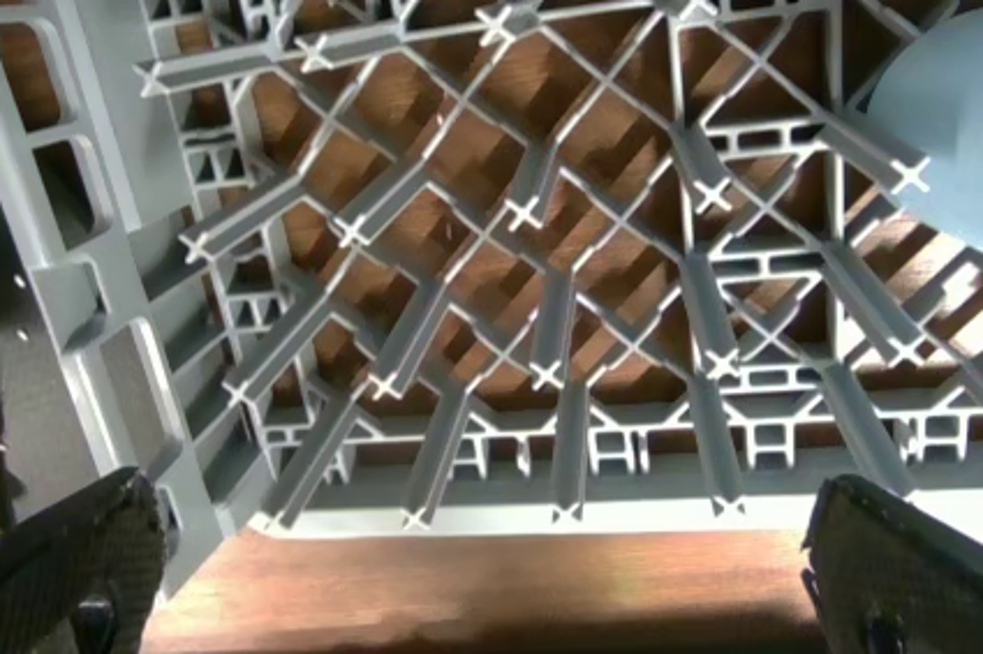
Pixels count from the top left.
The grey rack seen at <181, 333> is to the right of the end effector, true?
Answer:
Nope.
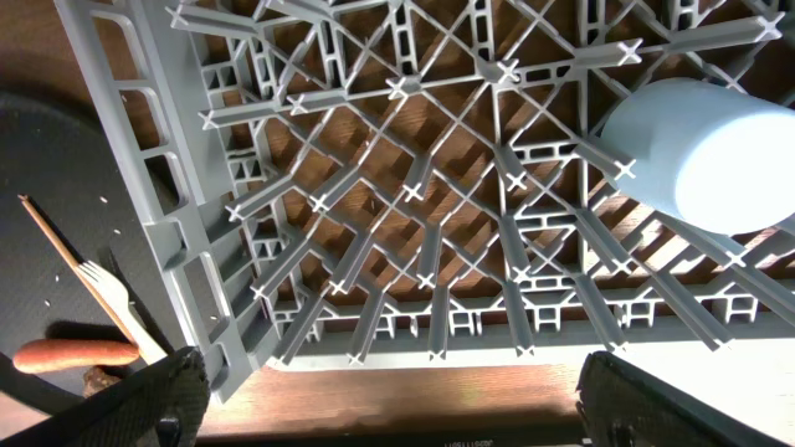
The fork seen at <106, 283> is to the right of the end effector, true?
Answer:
Nope.
